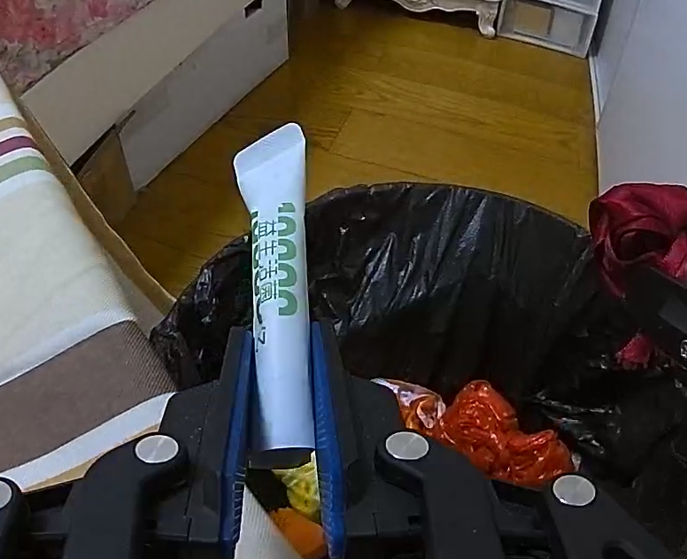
The black-lined trash bin at 451,235 lies at roughly 31 centimetres from the camera.
The spot at pixel 88,124 sits 78 centimetres from the camera.
Between the spot at pixel 173,368 and the spot at pixel 620,10, the object deeper in the scene is the spot at pixel 620,10.
How much farther the spot at pixel 482,334 is than the spot at pixel 181,495 from the camera: 24 centimetres.
The z-distance from the camera to the spot at pixel 247,25 is 117 centimetres.
The z-distance from the camera to the spot at pixel 113,314 is 16 centimetres.
